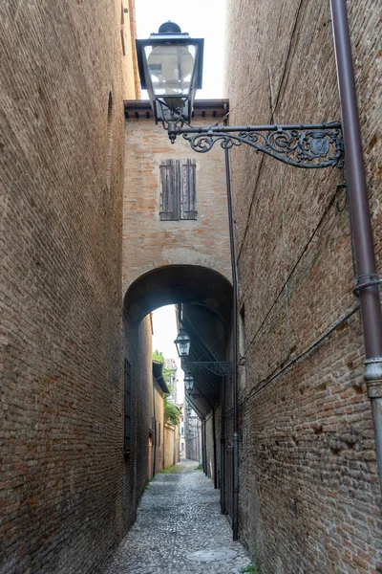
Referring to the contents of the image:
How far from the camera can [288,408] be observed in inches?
199

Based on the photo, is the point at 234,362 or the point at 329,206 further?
the point at 234,362

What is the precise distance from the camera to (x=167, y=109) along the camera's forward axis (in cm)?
392

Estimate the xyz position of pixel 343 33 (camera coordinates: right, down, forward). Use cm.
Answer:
(101, -168, 329)

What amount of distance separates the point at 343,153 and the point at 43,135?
8.92ft

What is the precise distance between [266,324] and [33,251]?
3324mm

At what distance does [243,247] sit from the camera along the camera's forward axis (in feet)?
29.7

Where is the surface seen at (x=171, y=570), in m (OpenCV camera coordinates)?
(-0.28, 4.02, 7.08)

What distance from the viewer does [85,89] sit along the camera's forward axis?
21.5ft

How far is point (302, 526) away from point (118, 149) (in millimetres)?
7729

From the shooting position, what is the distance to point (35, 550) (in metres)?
4.15

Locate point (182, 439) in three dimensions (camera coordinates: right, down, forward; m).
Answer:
(-1.22, 22.96, 75.12)

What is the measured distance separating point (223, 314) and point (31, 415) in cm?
832

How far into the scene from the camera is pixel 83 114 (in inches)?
253

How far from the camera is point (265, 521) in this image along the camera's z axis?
6.25m

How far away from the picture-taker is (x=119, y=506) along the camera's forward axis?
9.00 meters

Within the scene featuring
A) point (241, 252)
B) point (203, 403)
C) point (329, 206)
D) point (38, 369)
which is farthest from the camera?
point (203, 403)

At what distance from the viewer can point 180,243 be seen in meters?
10.5

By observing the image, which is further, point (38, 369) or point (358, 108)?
point (38, 369)

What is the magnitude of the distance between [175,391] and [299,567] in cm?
6884

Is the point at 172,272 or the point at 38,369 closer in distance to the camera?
the point at 38,369

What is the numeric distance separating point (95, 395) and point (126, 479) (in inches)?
158

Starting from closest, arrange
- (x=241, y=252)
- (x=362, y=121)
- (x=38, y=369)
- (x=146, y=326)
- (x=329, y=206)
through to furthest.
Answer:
(x=362, y=121)
(x=329, y=206)
(x=38, y=369)
(x=241, y=252)
(x=146, y=326)
